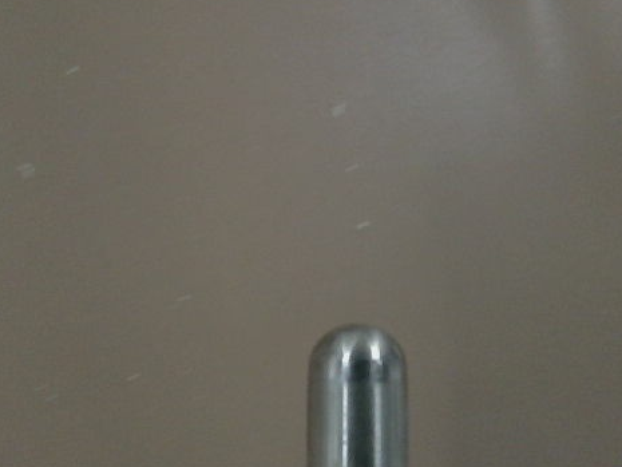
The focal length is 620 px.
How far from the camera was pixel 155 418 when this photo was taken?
267 millimetres

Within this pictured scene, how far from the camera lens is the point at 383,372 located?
0.433 feet

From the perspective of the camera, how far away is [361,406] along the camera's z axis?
0.13 m

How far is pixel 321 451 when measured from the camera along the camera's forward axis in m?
0.13

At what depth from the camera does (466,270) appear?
0.990 feet

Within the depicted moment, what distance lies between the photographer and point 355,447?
0.12 m

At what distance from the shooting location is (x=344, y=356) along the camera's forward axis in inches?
5.22

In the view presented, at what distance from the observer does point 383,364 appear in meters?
0.13
